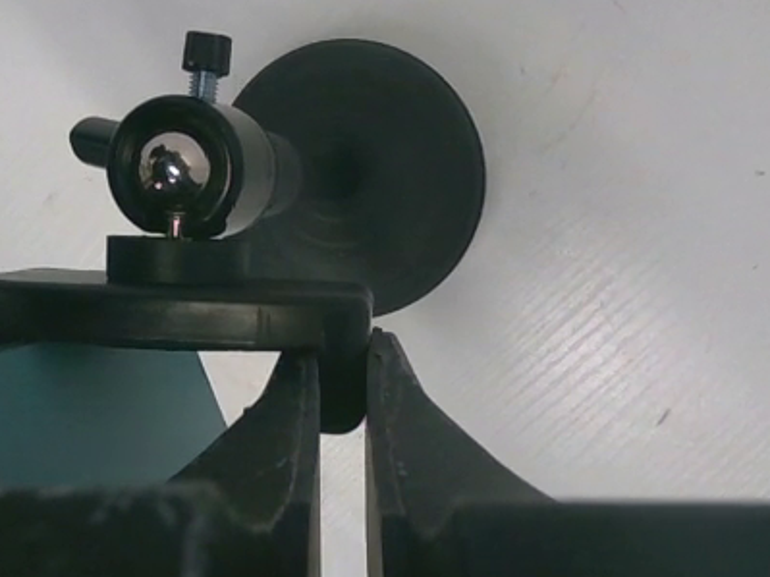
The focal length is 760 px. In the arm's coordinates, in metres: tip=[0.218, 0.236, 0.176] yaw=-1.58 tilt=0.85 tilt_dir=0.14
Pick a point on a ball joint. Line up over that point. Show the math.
Ball joint: pixel (174, 166)
Spot straight below the gripper: (417, 288)
Gap right in the picture: about -0.031 m
Gap up in the picture: about 0.037 m
Picture right, in the arm's axes = (cos(yaw), sin(yaw)) = (cos(-1.58), sin(-1.58)) = (-0.009, -1.000)
Picture up, in the arm's axes = (-sin(yaw), cos(yaw)) = (1.000, -0.009)
Move = gap right * picture right + gap up * picture up = -0.031 * (-0.009, -1.000) + 0.037 * (1.000, -0.009) = (0.037, 0.031) m
New position = tip + move = (0.218, 0.236) + (0.037, 0.031) = (0.255, 0.267) m
Length of the move = sqrt(0.037^2 + 0.031^2) = 0.048 m
Lined up to begin with (within 0.02 m)? 0.048 >= 0.02, so no
